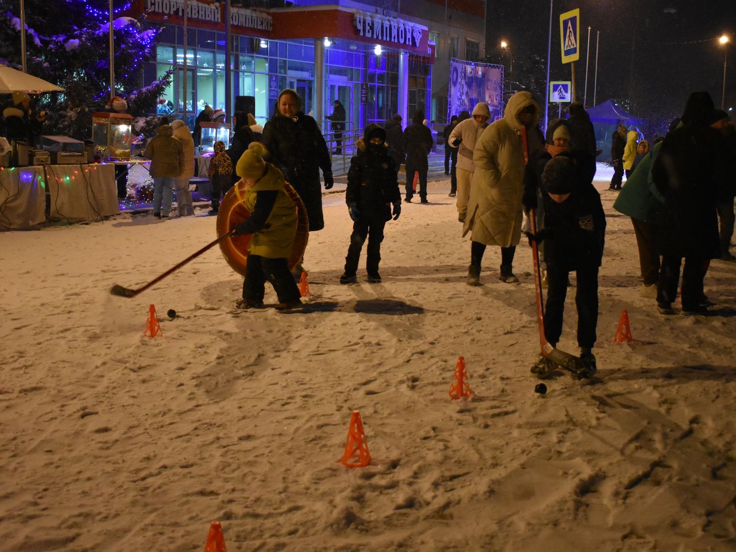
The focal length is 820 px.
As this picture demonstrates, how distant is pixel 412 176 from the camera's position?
1816 cm

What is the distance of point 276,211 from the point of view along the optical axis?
7.37m

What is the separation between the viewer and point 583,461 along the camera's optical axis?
14.1 feet

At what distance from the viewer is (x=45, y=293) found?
325 inches

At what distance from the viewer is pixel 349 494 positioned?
3920 mm

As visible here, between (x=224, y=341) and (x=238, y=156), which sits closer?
(x=224, y=341)

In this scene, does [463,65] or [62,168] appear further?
[463,65]

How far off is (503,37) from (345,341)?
59.0 metres

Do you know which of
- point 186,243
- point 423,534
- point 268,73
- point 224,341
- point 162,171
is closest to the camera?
point 423,534

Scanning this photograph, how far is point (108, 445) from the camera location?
14.9 ft

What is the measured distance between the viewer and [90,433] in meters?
4.70

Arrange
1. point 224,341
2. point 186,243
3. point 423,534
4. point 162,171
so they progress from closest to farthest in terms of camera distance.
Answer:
point 423,534 → point 224,341 → point 186,243 → point 162,171

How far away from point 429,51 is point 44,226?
25.6 metres

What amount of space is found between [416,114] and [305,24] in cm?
1317

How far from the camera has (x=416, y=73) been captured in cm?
3963

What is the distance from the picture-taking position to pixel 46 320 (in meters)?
7.19

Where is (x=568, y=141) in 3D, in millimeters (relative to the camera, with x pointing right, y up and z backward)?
(1366, 920, -5571)

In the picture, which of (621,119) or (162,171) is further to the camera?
(621,119)

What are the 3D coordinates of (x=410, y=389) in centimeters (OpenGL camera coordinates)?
(28, -76, -547)

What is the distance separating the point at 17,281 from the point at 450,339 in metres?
4.95

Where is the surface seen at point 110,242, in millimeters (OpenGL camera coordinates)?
(-3662, 483, -11711)

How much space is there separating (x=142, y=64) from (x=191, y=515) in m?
20.0

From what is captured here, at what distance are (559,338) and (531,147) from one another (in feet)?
8.57
